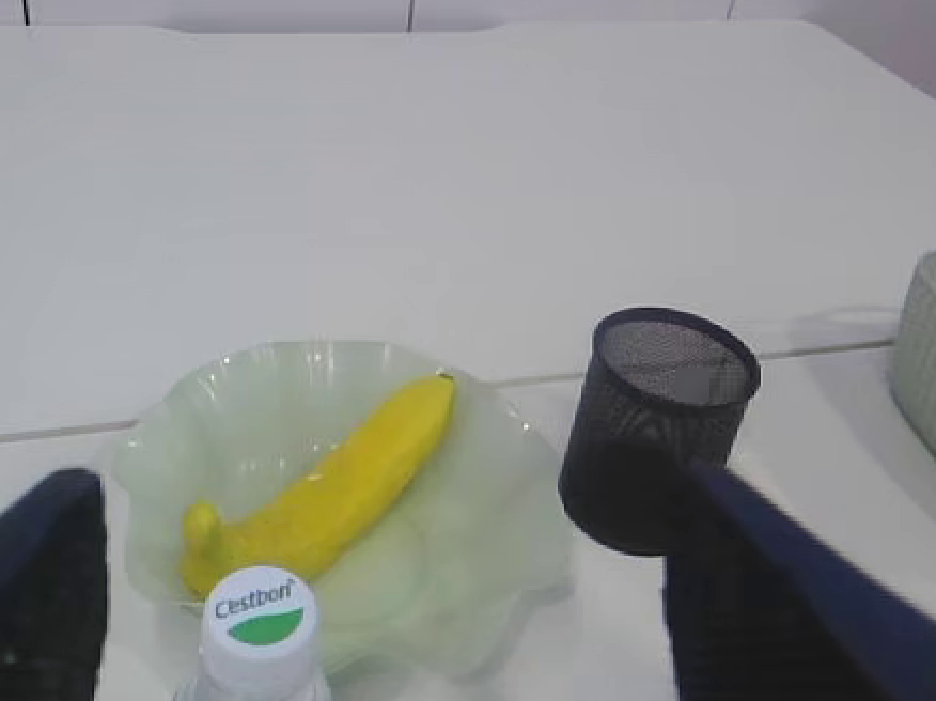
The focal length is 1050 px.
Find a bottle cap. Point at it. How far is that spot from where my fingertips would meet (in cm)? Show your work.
Where the fingertips would meet: at (389, 540), depth ≈ 12.0 cm
Bottle cap: at (257, 608), depth ≈ 29.3 cm
Ahead = object depth - fingertip depth = 29.3 - 12.0 = 17.3 cm
Right of the fingertips ≈ -3.3 cm
Down from the fingertips ≈ 6.4 cm
Straight-line distance = √(ahead² + right² + down²) = √(17.3² + (-3.3)² + 6.4²) = 18.7 cm
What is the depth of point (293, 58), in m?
1.056
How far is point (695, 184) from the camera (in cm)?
90.7
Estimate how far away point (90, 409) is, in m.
0.611
